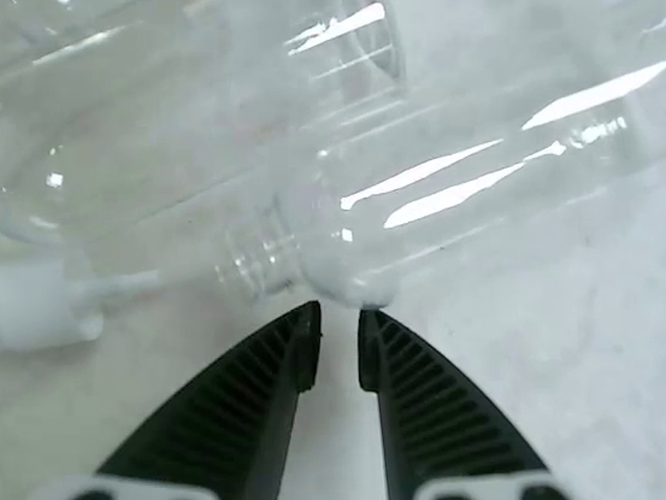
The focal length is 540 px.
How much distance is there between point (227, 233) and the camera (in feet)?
0.481

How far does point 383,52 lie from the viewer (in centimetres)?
15.0

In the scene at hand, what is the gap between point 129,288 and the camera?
145mm

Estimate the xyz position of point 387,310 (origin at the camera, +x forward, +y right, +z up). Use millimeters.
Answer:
(142, 14, -16)

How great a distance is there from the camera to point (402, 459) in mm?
86

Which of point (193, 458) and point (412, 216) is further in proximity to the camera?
point (412, 216)

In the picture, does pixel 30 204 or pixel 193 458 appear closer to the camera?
pixel 193 458

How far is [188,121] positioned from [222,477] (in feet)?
0.323

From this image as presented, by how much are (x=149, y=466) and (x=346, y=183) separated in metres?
0.086

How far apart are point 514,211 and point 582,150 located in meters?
0.025

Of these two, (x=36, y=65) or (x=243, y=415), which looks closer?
(x=243, y=415)

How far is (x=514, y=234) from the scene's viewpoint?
0.142 meters

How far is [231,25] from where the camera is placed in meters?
0.151

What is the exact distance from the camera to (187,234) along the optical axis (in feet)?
0.481

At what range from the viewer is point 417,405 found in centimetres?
9.8

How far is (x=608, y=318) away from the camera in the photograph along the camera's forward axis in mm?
139

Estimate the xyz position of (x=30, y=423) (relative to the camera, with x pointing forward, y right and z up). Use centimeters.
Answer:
(14.3, -7.7, -4.5)

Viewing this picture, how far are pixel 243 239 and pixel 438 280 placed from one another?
0.053 metres

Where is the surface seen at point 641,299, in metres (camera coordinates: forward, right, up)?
(0.139, 0.081, -0.013)

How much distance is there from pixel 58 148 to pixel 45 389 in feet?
0.207

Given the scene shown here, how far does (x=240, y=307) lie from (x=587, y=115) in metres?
0.106
